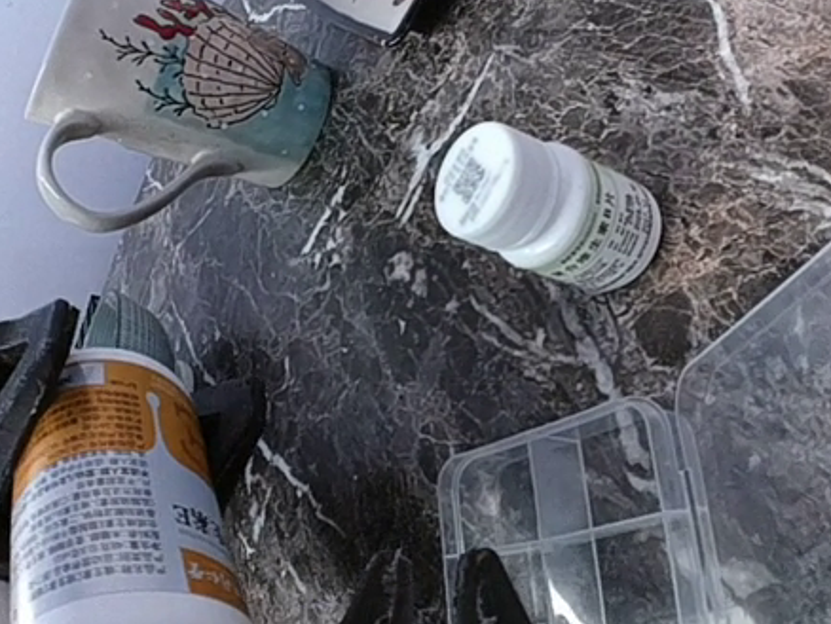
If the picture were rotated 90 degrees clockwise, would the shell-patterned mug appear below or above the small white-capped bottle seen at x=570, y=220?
above
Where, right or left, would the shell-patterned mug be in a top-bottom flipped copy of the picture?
left
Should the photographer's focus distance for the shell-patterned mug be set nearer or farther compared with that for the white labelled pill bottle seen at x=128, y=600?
farther
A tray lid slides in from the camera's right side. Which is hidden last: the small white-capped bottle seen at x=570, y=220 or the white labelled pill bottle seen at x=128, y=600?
the white labelled pill bottle
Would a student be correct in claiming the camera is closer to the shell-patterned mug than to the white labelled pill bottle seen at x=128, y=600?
no
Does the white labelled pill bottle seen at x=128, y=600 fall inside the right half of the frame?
no
